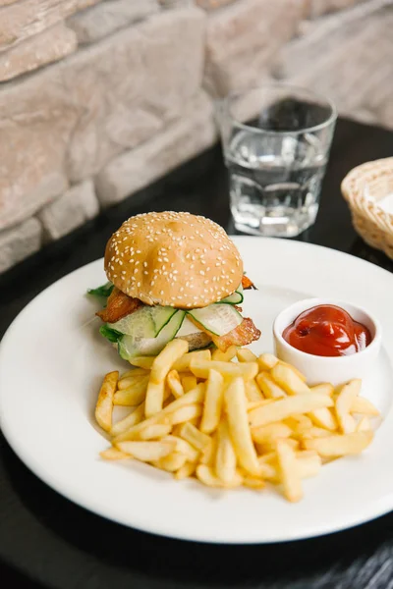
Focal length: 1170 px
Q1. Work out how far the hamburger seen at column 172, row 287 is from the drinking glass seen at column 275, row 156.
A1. 27.6 centimeters.

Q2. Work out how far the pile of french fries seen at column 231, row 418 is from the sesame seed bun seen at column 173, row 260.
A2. 13.2 centimeters.

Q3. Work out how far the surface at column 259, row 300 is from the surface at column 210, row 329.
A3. 10.1 centimeters.

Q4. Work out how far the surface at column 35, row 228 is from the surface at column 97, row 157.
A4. 8.9 centimeters.

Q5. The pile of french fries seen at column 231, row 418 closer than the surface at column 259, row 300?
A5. Yes.

